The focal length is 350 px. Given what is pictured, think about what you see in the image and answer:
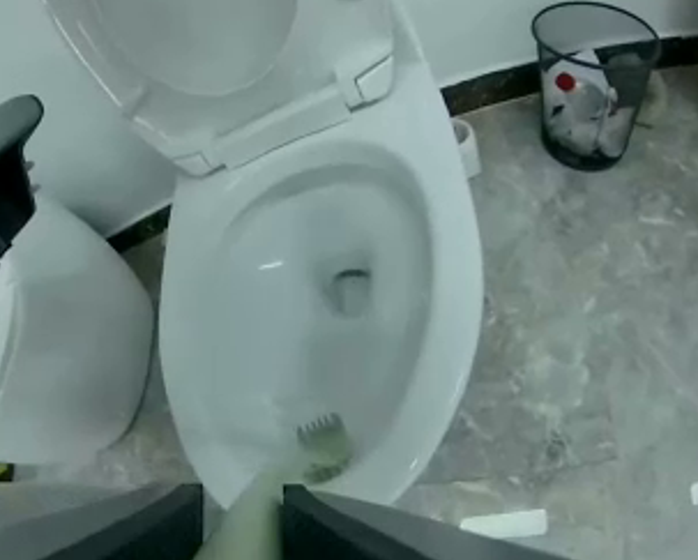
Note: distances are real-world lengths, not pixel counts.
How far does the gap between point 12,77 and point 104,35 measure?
537 millimetres

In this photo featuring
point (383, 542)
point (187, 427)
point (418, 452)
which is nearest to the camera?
point (383, 542)

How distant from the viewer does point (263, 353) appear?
435 millimetres

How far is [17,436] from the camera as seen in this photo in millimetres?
437

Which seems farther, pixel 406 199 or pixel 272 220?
pixel 272 220

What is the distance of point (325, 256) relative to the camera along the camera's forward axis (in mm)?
583

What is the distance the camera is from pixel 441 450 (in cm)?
57.2

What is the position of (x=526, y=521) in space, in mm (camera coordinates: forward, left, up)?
(487, -308, -369)

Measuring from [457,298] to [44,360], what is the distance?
0.720m

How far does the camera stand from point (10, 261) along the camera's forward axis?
0.471m

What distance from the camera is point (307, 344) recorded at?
1.713ft

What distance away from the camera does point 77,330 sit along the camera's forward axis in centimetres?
58.6

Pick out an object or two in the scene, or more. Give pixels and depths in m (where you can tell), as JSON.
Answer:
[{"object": "wire wastebasket", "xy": [590, 74]}, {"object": "bowl", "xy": [401, 293], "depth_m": 0.512}]

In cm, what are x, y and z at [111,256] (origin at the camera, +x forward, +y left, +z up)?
(74.5, 59.0, 7.2)

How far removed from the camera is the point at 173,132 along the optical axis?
1.342 feet

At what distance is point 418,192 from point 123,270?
0.775m

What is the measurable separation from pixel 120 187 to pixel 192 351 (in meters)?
0.801

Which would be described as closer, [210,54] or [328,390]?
[210,54]
